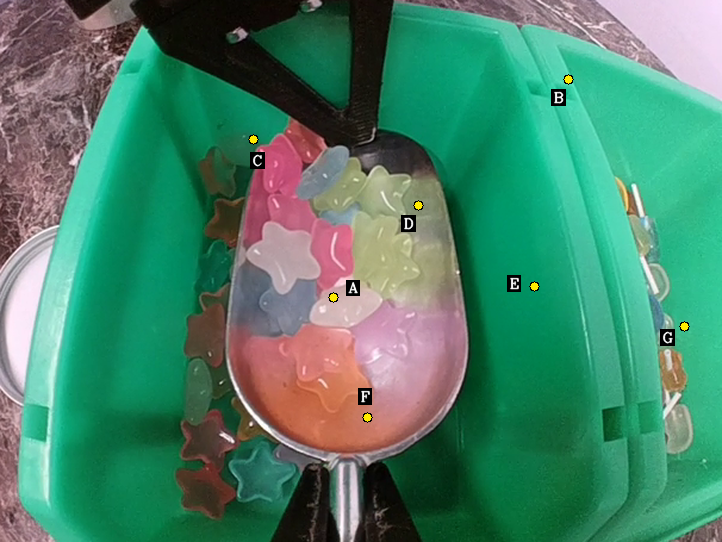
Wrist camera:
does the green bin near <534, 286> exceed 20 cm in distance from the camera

No

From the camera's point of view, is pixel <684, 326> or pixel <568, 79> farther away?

Pixel <684, 326>

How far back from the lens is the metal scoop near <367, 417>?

9.3 cm

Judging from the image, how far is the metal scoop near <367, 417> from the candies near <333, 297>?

3.3 cm

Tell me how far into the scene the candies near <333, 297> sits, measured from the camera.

10.8 cm

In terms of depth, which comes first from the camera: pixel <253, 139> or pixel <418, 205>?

Pixel <418, 205>

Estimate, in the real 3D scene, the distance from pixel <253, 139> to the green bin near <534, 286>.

11.4 cm

